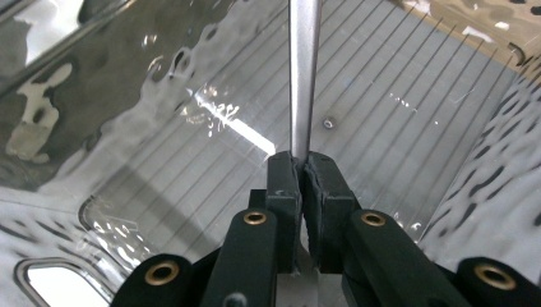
Operator: I need to know which is nearer the camera, the surface at (340, 127) or the surface at (58, 131).
Robot: the surface at (58, 131)
Operator: I need to know which is nearer the camera, the surface at (340, 27) or the surface at (83, 219).
Robot: the surface at (83, 219)
Operator: I need to know which is nearer the camera, the surface at (472, 81) or the surface at (184, 184).
Robot: the surface at (184, 184)
Operator: Between the surface at (83, 219) and the surface at (184, 184), what's the distance?
Robot: 2.1 inches
Operator: Quick one: depth of the surface at (402, 85)?
Robot: 6.8 inches
Operator: Calculate the distance from the surface at (402, 85) to the surface at (340, 127).
Robot: 2.0 inches
